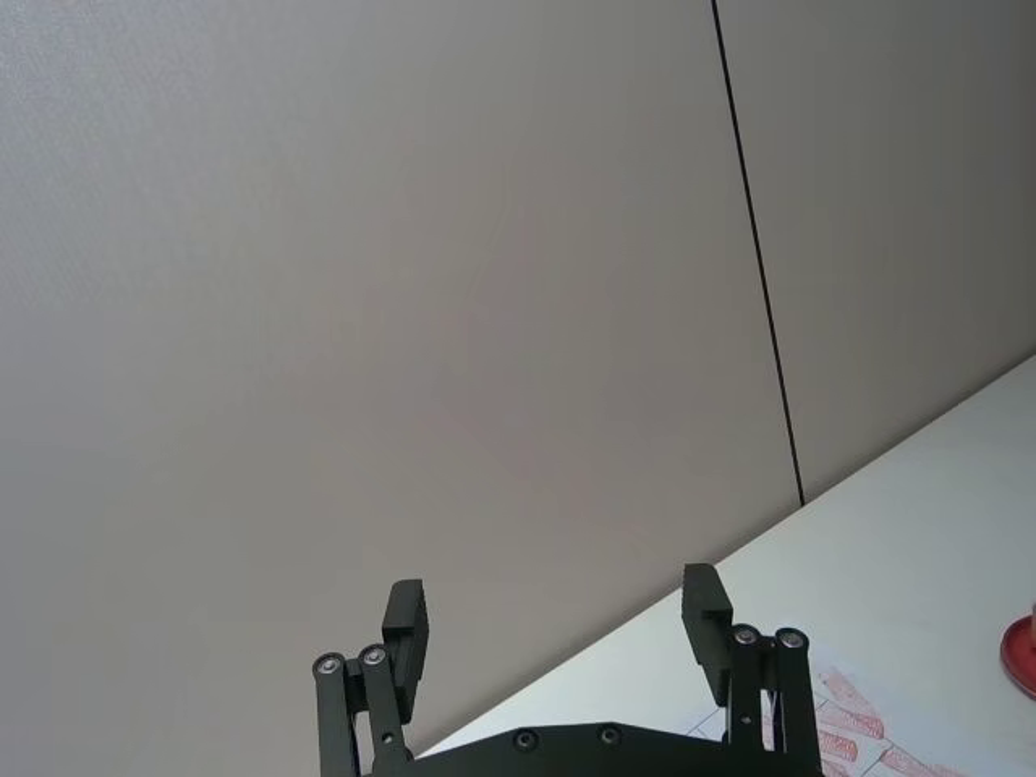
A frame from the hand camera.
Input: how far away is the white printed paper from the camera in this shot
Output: 32.6 centimeters
